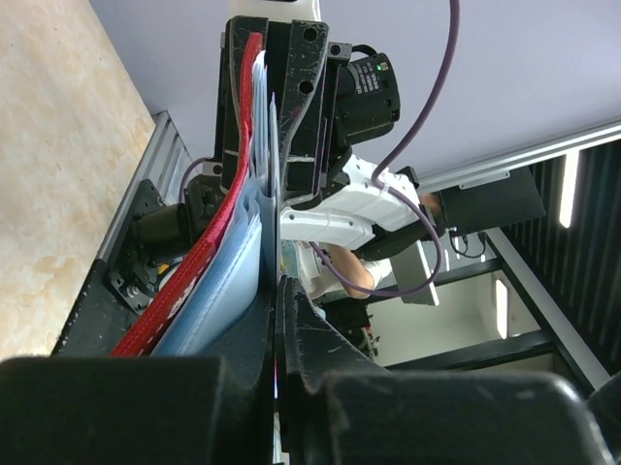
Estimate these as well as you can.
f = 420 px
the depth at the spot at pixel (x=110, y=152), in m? About 0.490 m from the camera.
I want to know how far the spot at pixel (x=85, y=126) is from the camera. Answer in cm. 45.3 cm from the camera.
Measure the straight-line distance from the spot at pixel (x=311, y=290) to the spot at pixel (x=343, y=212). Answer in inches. roughly 44.5 in
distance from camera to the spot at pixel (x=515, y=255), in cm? That's 468.3 cm.
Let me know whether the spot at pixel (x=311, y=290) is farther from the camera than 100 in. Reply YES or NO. NO.
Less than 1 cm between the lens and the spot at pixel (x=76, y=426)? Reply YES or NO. NO.
